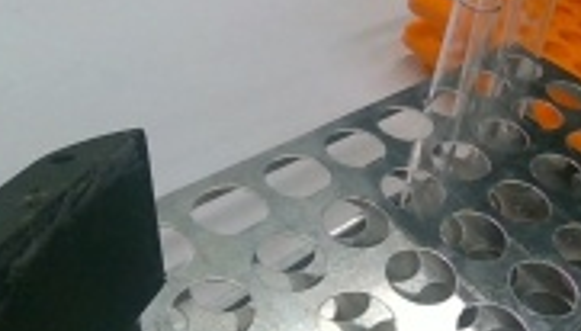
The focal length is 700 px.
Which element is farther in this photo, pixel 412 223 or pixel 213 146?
pixel 213 146

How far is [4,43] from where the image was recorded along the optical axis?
0.369 meters

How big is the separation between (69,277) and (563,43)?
317 mm

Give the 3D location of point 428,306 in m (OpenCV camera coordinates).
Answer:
(0.034, 0.035, 0.171)

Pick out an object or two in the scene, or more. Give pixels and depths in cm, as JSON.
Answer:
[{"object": "silver metal rack", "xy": [390, 287], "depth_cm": 17.4}]

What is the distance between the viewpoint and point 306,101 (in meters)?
0.358

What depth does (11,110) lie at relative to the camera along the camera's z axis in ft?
1.081

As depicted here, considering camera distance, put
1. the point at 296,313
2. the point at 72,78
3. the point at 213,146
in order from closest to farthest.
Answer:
the point at 296,313 → the point at 213,146 → the point at 72,78

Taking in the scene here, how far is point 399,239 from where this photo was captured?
0.615ft

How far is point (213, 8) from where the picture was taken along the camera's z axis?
0.420 meters

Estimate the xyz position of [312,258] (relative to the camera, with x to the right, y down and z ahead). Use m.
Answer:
(0.007, 0.023, 0.180)

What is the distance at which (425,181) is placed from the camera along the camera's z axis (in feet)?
0.677

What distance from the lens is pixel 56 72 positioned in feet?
1.165

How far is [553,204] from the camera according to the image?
0.668 feet

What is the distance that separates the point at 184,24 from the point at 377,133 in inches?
8.30

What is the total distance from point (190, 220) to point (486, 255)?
7.8 centimetres

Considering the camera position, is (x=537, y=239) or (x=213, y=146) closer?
(x=537, y=239)

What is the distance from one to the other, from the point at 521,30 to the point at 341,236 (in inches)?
4.60
